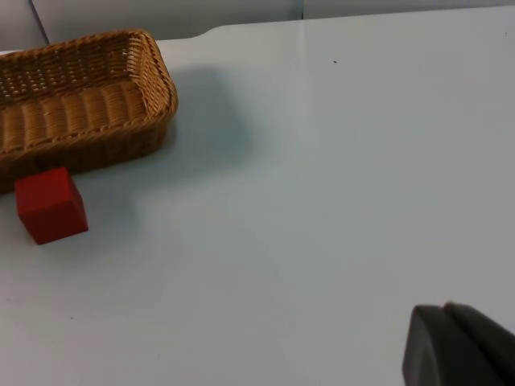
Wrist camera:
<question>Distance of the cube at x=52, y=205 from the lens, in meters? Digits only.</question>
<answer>0.458</answer>
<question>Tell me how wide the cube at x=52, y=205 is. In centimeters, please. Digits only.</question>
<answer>6.1</answer>
